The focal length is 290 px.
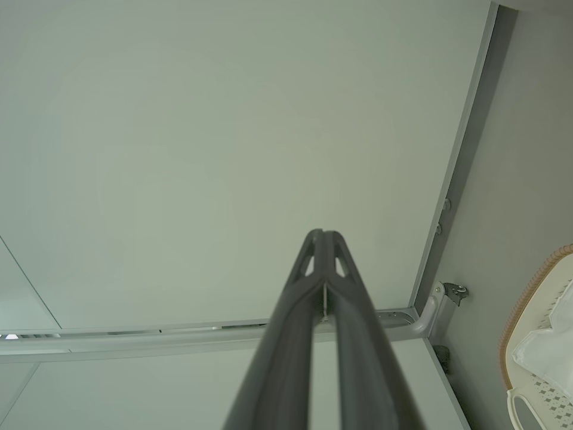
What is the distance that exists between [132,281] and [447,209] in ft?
3.17

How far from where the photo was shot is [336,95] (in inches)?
24.75

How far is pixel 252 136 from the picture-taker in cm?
67.8

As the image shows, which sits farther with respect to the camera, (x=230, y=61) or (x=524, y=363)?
(x=230, y=61)

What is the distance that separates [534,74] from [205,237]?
83.6 centimetres

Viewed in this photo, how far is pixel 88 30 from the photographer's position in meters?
0.58

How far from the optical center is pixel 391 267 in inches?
34.85

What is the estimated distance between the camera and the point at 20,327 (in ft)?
3.21

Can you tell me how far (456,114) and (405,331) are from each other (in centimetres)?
62.5

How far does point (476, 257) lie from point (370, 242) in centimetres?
27.8

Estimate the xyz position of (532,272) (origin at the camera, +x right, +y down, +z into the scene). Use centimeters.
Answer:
(49.5, 11.5, 54.1)

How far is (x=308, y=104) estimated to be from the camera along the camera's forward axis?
25.19 inches

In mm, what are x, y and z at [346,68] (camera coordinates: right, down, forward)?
(125, -306, 599)

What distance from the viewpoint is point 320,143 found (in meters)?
0.68

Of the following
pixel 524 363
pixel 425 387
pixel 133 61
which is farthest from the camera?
pixel 425 387

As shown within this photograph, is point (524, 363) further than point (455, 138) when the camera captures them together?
No

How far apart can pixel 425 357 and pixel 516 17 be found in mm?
868

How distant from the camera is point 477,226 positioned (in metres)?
0.71

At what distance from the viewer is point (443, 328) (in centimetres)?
88.8

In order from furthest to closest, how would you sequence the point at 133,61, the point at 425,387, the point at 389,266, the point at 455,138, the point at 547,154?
the point at 389,266, the point at 425,387, the point at 455,138, the point at 133,61, the point at 547,154

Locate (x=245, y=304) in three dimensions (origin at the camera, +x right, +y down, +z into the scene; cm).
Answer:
(-13.1, 29.0, 96.4)

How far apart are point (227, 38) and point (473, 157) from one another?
2.125ft

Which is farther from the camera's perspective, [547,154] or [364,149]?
[364,149]
